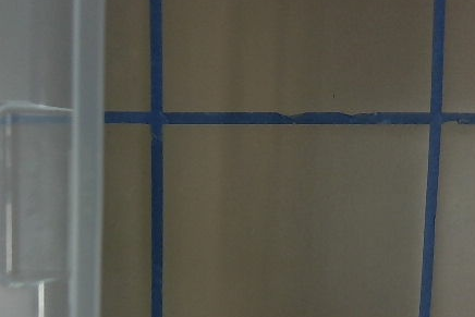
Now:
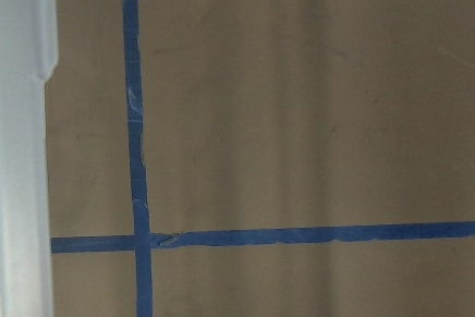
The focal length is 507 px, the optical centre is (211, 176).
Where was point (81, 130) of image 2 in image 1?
out of view
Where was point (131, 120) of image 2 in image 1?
out of view
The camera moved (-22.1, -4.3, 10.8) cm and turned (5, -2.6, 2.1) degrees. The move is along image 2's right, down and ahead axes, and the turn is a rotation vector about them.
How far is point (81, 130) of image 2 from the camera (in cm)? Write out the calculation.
Same point in image 1: out of view, so can't triangulate
Depth ≈ 32.3 cm
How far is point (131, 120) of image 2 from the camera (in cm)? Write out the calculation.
Same point in image 1: out of view, so can't triangulate
Depth ≈ 32.2 cm
